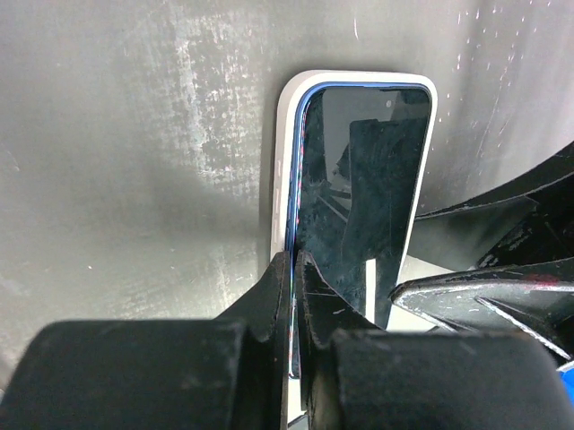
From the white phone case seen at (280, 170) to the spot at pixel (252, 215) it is 24 millimeters.
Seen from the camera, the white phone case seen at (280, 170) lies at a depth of 135 millimeters.
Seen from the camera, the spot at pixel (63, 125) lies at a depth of 97 millimeters.
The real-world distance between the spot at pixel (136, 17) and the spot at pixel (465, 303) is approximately 164 millimeters.
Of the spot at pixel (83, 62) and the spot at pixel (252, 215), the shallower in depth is the spot at pixel (83, 62).
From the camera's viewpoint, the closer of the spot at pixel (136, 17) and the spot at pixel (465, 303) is the spot at pixel (136, 17).
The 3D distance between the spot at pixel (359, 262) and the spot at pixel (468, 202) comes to 73 millimeters.
